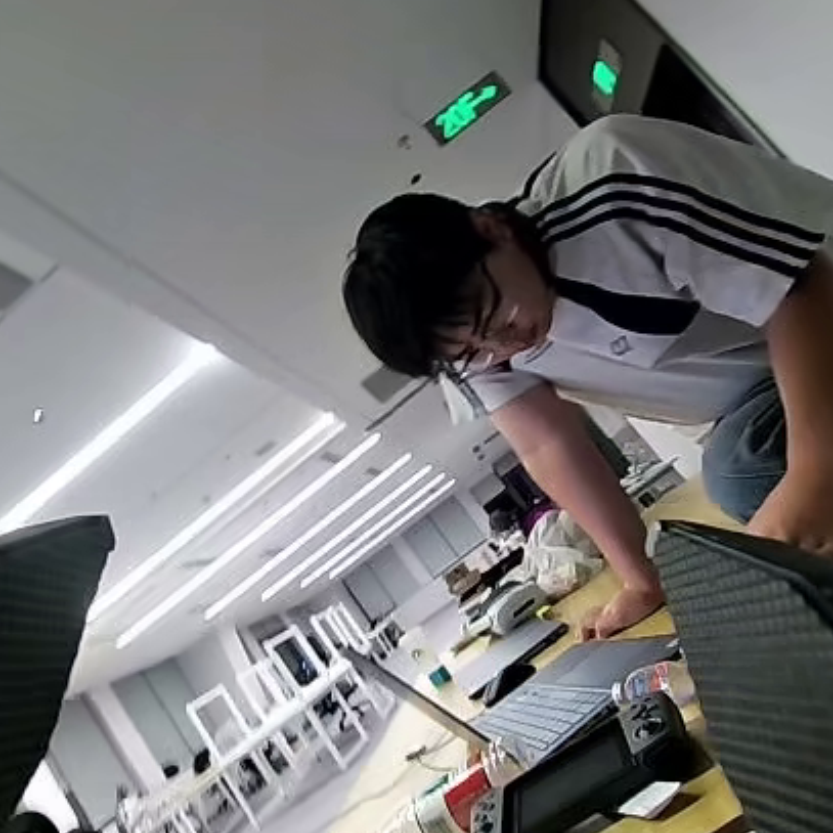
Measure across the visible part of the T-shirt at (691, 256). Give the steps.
True size ≈ 36.8 cm
Edges: (685, 423), (696, 130)
Apparent size = sqrt((696 - 685)^2 + (423 - 130)^2) = 293 px
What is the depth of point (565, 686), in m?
0.795
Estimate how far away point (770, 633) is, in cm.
6.4
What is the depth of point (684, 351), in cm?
80.4
